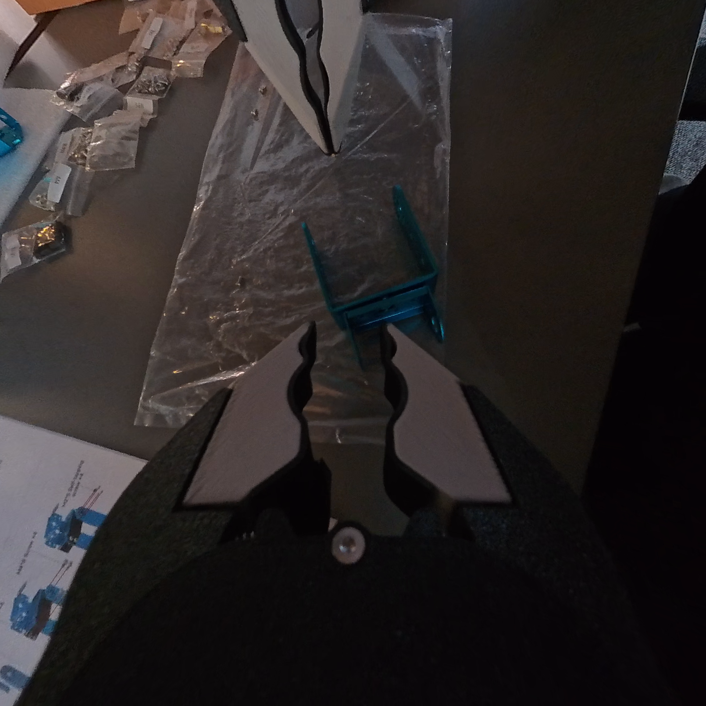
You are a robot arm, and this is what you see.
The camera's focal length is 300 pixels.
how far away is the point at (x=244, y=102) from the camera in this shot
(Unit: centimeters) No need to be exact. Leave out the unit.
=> 23
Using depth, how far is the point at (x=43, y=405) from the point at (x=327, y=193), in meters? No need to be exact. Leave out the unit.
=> 0.23
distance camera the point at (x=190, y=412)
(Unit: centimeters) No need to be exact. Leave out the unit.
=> 17
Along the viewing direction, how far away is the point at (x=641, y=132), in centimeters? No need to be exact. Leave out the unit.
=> 17
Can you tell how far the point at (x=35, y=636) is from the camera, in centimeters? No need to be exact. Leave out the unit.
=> 15
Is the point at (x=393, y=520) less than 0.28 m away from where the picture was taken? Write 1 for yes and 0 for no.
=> 1
